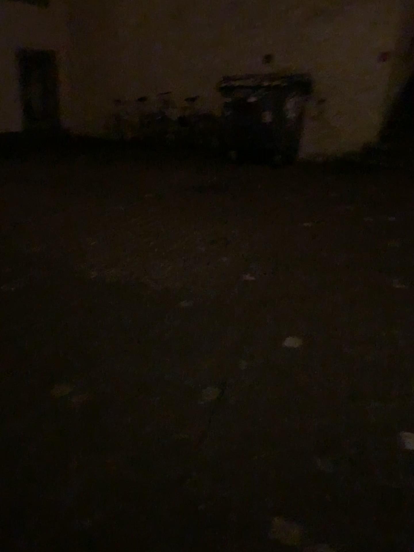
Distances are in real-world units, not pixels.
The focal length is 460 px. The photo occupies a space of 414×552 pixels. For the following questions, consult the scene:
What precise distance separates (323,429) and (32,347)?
1529 mm

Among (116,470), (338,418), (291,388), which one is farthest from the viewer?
(291,388)

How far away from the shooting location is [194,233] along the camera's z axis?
4.51 metres

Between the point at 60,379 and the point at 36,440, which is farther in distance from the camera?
the point at 60,379

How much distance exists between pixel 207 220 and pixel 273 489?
140 inches

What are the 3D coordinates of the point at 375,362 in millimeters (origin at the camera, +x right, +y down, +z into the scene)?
(885, 483, 2398)

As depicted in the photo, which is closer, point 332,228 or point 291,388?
point 291,388

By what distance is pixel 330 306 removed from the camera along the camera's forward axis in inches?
121

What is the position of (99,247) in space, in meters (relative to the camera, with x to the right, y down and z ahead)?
(-0.94, -0.19, 4.01)

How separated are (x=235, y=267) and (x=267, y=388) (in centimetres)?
164

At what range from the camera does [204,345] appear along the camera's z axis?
98.9 inches

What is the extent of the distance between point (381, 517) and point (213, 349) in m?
1.16

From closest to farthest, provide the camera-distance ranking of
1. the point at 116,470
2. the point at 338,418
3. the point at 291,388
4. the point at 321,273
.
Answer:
1. the point at 116,470
2. the point at 338,418
3. the point at 291,388
4. the point at 321,273

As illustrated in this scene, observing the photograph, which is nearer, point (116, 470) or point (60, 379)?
point (116, 470)

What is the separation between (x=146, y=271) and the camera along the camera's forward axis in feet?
11.6

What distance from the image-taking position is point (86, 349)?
243 centimetres

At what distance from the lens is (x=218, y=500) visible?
5.17 ft

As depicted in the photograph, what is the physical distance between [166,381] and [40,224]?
9.76 feet

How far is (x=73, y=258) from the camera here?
3725mm

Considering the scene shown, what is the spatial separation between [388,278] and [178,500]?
8.61 feet

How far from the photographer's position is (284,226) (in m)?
4.72

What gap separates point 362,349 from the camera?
2.53 m

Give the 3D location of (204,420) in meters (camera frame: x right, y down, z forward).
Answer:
(-0.01, 0.64, 1.93)
